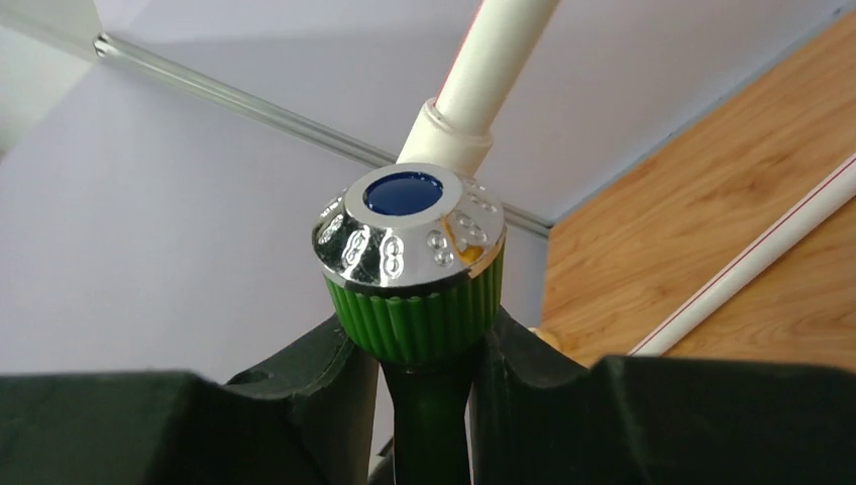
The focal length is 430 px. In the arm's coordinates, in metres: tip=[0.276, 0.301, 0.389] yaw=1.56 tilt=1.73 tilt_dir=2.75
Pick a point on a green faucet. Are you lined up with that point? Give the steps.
Green faucet: pixel (415, 318)
Where the gripper would land if it went straight down: right of the image
Offset right in the image ≈ 0.029 m (as if seen from straight overhead; perspective puts the point's pixel left of the landing spot)
Offset up in the image ≈ -0.054 m
Image right, in the arm's axes = (cos(yaw), sin(yaw)) = (cos(1.56), sin(1.56)) = (0.011, 1.000)
Image up, in the arm's axes = (-sin(yaw), cos(yaw)) = (-1.000, 0.011)
Move = offset right × image right + offset up × image up = 0.029 × (0.011, 1.000) + (-0.054) × (-1.000, 0.011) = (0.054, 0.028) m
New position = tip + move = (0.276, 0.301) + (0.054, 0.028) = (0.330, 0.329) m
Distance to move = √(0.054² + 0.028²) = 0.061 m
Lined up (within 0.02 m)? 0.061 ≥ 0.02, so no
